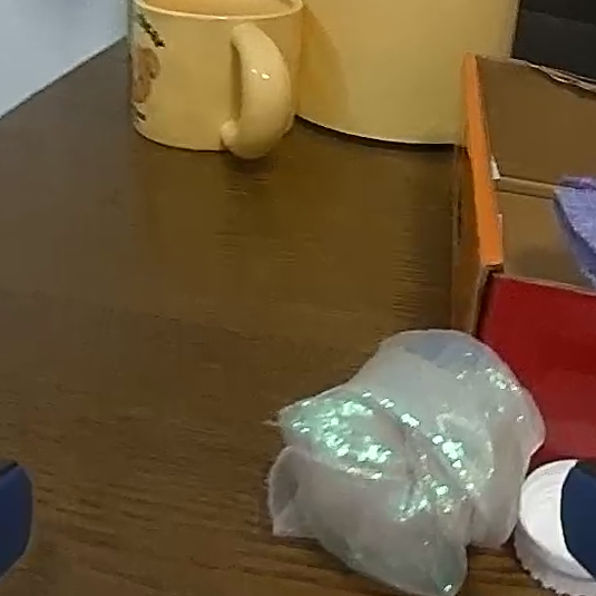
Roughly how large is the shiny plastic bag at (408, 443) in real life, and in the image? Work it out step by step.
Real span ≈ 6.2 cm
Edge pixels: (352, 567), (459, 333)
Span in pixels = sqrt((459 - 352)^2 + (567 - 333)^2) = 257 px
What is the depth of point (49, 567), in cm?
20.3
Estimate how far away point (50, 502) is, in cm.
22.3
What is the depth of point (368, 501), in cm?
18.1
